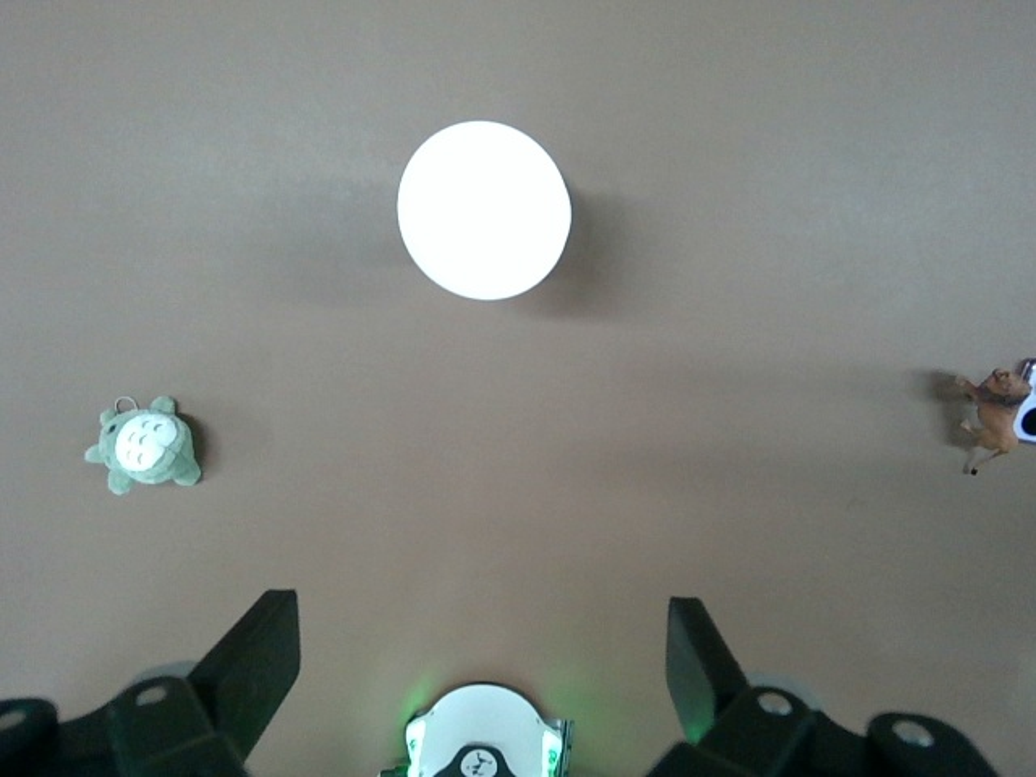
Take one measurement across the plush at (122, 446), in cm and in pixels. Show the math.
Actual size ~ 11.2 cm
Endpoints: (85, 451), (191, 437)
Size in pixels = sqrt((191 - 85)**2 + (451 - 437)**2) = 107 px
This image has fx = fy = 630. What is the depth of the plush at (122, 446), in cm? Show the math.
Depth = focal length * actual size / size in pixels = 630 * 11.2 / 107 = 65.9 cm
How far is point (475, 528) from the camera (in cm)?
70.6
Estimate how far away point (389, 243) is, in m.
0.64
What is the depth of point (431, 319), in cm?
65.7
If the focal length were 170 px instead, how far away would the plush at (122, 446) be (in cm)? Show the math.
Depth = focal length * actual size / size in pixels = 170 * 11.2 / 107 = 17.8 cm
